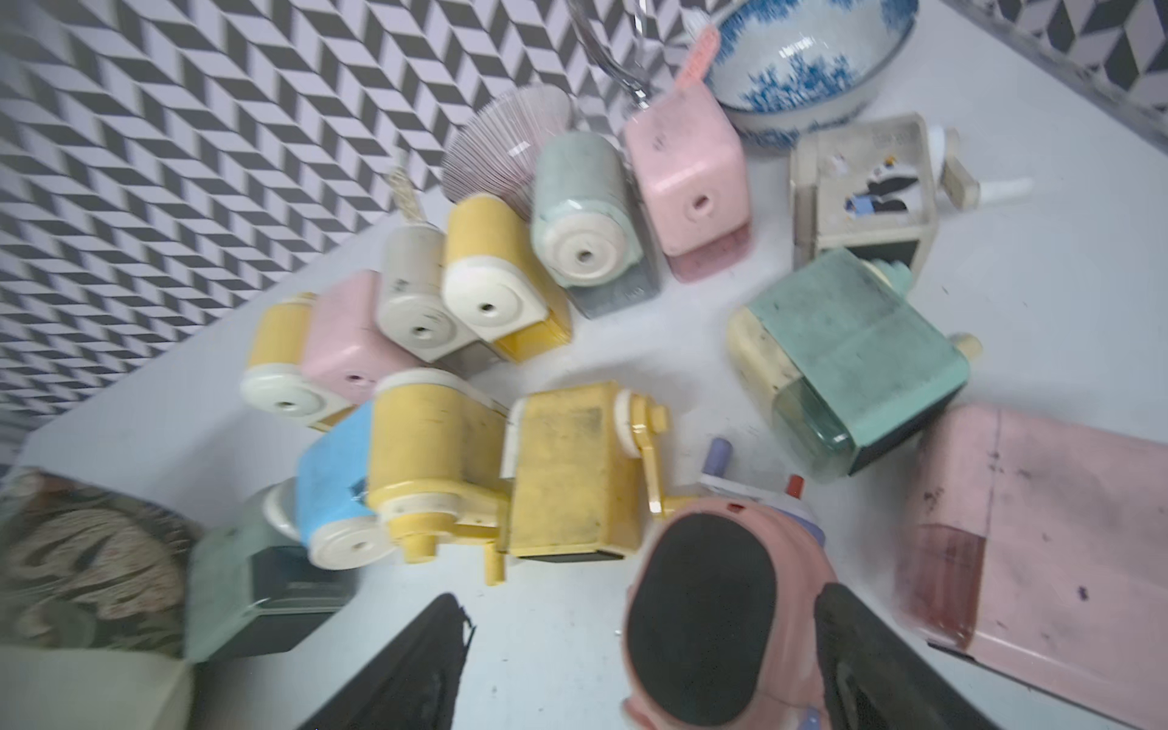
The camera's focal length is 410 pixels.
width of the pink pencil sharpener @ (683, 140) in scene: 53 millimetres
